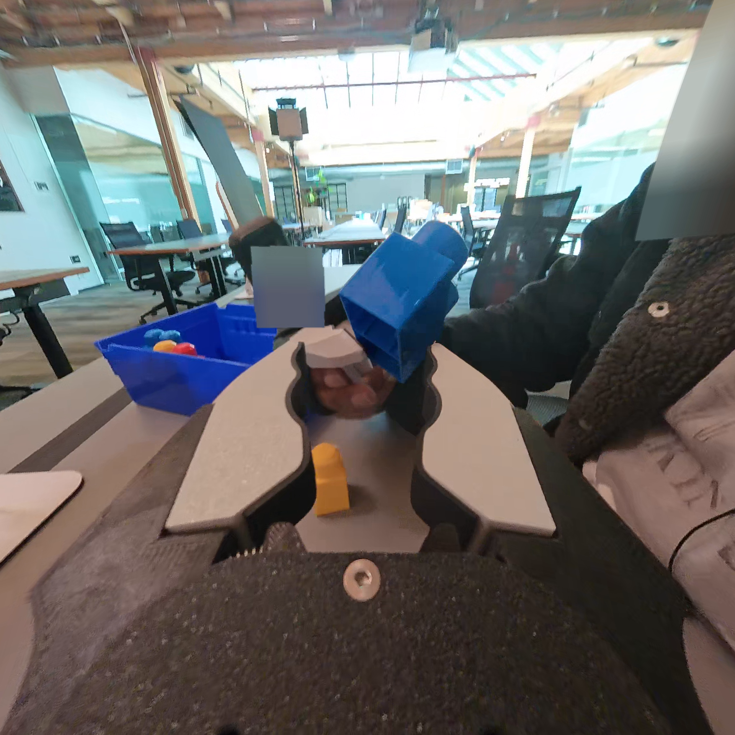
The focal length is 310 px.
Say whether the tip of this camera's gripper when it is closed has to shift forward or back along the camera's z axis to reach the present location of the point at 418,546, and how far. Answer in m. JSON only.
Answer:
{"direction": "forward", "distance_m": 0.101}

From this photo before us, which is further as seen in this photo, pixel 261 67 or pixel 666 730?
pixel 261 67

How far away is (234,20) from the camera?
12.452 ft

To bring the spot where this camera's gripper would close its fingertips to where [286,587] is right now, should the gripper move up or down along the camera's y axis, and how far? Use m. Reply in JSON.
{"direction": "down", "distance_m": 0.044}

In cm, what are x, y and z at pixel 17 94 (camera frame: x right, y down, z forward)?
(-478.7, -372.6, 421.2)

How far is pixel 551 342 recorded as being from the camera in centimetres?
37.5

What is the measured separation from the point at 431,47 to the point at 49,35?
15.480 ft

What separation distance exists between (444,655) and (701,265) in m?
0.30

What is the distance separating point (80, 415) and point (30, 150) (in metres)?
6.72

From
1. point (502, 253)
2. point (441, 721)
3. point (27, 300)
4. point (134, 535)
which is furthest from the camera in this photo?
point (27, 300)

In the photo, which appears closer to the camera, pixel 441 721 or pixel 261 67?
pixel 441 721

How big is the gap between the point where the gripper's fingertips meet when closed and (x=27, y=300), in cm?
220.3

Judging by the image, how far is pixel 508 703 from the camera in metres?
0.04

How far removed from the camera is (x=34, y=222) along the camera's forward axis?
14.559 ft

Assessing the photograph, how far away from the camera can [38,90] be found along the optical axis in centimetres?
422.7

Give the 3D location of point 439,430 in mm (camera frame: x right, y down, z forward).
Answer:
(19, 17, 83)

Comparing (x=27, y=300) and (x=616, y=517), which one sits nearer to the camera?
(x=616, y=517)

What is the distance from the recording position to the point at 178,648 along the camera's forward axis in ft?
0.14

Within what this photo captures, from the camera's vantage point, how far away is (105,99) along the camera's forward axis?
4.86 m

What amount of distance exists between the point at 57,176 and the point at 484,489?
7.39m

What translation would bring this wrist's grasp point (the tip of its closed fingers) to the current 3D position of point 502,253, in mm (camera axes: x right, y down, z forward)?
(526, -434, 1054)

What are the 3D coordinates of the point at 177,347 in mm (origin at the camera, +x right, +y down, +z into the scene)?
(-243, -25, 394)

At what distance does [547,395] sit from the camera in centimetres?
49.1

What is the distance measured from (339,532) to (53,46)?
22.274ft

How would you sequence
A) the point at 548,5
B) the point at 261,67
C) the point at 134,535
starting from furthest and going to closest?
the point at 261,67
the point at 548,5
the point at 134,535

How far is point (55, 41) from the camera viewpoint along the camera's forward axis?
12.652ft

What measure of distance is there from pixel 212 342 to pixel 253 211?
0.80 meters
